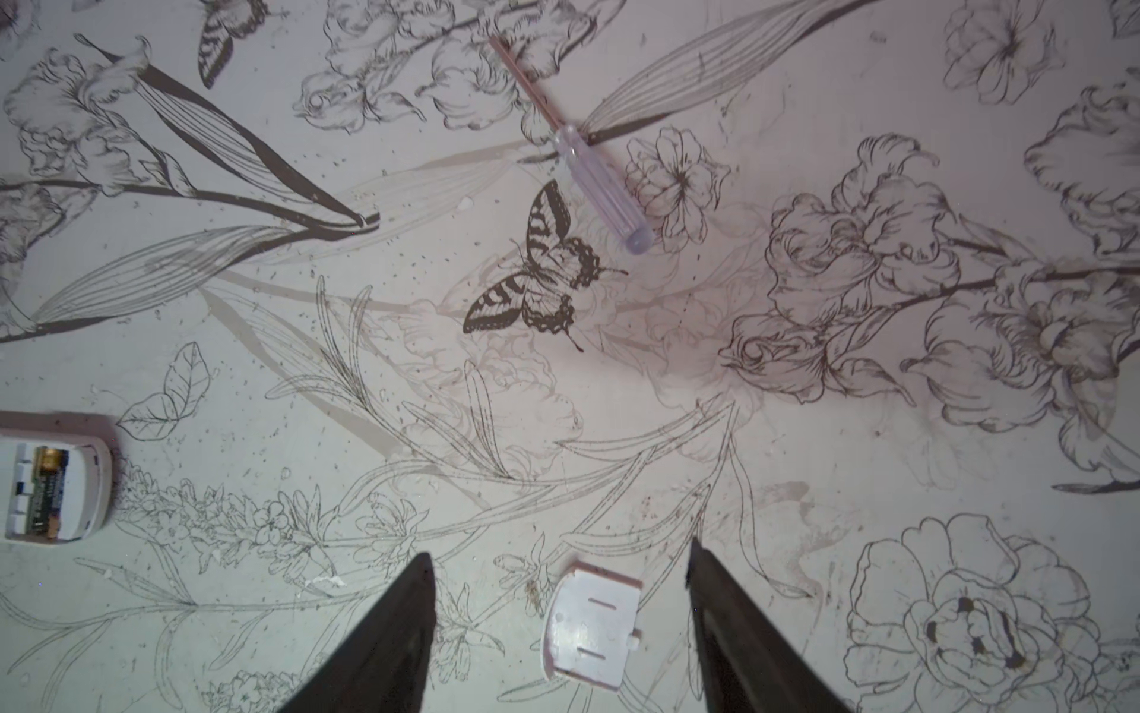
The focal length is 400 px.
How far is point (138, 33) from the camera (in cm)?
26.0
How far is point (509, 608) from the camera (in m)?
0.207
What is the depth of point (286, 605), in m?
0.219
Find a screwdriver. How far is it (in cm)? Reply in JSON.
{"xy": [619, 211], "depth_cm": 20.1}
